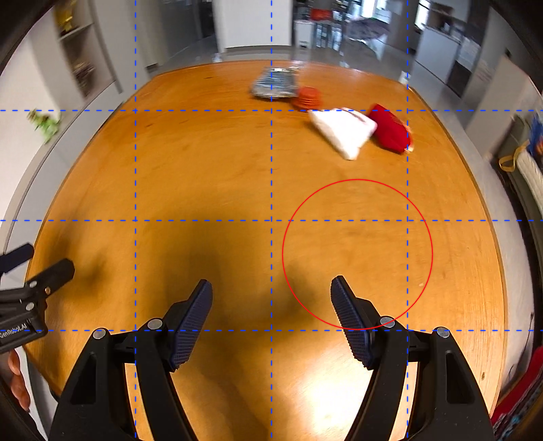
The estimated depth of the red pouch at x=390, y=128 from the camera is 22.8 centimeters.
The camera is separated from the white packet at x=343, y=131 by 23.1 centimeters.
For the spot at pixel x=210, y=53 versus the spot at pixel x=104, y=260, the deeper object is the spot at pixel x=210, y=53.
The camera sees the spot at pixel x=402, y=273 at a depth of 16.9 centimeters.
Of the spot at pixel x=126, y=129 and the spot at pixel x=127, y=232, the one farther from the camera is the spot at pixel x=126, y=129.
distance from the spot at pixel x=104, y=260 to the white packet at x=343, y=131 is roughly 32.0 centimeters
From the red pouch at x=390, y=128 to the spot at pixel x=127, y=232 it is 35.0 centimeters.
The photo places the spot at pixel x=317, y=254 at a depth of 17.9 centimeters.
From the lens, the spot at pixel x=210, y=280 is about 16.8 centimeters away.
